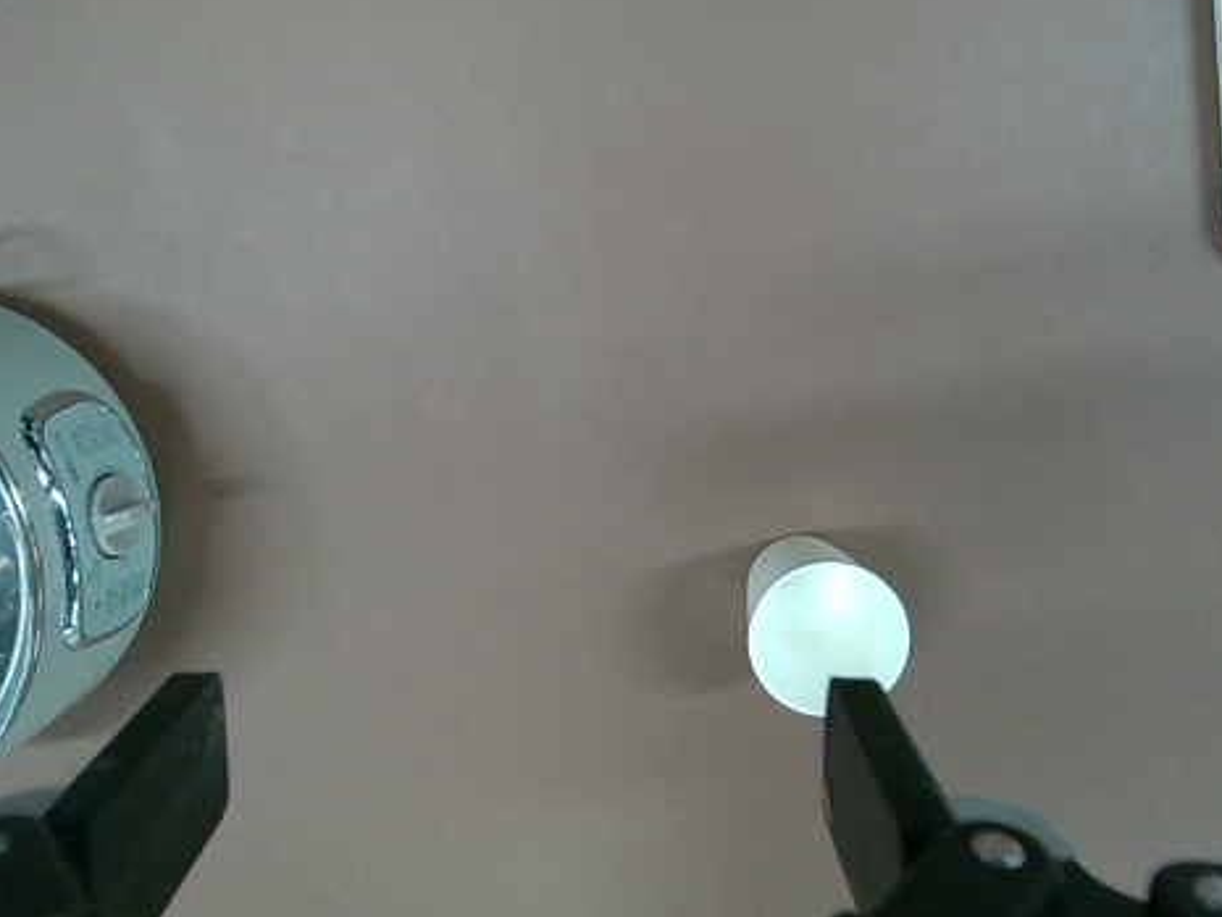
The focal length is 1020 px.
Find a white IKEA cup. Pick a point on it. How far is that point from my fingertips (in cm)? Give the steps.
Where the fingertips would meet: pixel (525, 732), depth: about 16.4 cm
White IKEA cup: pixel (829, 618), depth: about 48.7 cm
Ahead = object depth - fingertip depth = 48.7 - 16.4 = 32.3 cm
Right of the fingertips: about 12.5 cm
Down from the fingertips: about 6.8 cm
Total distance = sqrt(ahead^2 + right^2 + down^2) = sqrt(32.3^2 + 12.5^2 + 6.8^2) = 35.3 cm
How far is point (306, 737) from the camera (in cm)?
58.7
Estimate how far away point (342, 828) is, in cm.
59.2
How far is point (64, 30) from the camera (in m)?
0.551
